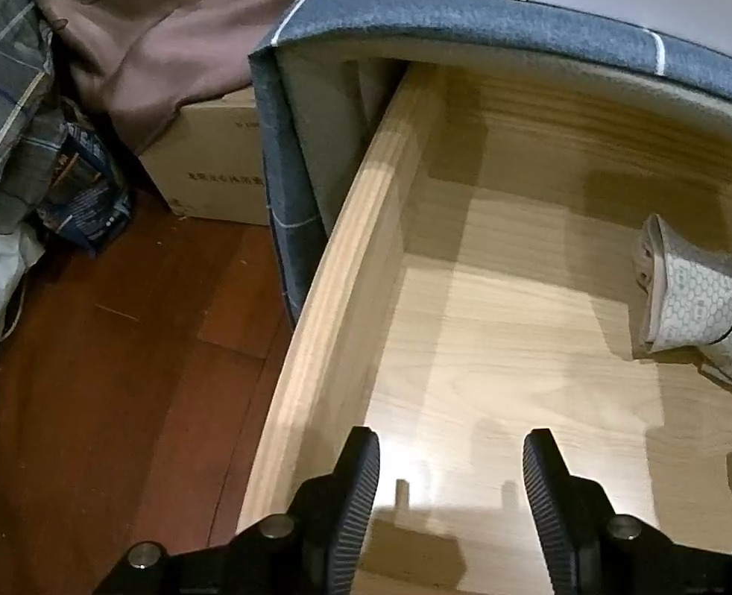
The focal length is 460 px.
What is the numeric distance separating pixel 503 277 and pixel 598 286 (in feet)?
0.17

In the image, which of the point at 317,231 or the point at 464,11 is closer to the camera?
the point at 464,11

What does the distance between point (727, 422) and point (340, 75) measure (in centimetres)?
25.4

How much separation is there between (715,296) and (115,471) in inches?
26.49

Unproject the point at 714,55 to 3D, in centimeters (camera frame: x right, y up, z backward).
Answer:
(11.3, 8.6, -10.6)

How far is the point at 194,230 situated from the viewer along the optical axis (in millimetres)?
685

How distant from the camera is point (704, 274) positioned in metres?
0.17

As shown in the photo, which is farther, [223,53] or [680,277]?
[223,53]

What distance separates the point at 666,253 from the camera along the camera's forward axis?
179 millimetres

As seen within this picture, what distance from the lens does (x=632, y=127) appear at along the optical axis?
0.817 ft

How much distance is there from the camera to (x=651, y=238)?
0.19m

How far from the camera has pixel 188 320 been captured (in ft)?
2.02

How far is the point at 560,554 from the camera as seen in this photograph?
6.9 cm

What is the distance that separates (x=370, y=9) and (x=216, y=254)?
0.57 metres

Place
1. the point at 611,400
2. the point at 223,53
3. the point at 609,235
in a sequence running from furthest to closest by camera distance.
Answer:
1. the point at 223,53
2. the point at 609,235
3. the point at 611,400

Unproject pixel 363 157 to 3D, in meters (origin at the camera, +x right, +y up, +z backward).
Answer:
(-0.003, 0.066, -0.212)

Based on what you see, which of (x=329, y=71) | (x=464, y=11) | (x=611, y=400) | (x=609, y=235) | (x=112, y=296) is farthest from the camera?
(x=112, y=296)

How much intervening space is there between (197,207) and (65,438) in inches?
15.97

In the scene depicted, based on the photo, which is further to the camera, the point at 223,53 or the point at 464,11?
the point at 223,53

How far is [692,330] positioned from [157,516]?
0.60 meters

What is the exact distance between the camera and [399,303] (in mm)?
232

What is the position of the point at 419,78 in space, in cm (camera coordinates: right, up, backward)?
(2.3, 11.0, -21.1)

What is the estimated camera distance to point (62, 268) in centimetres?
70.0
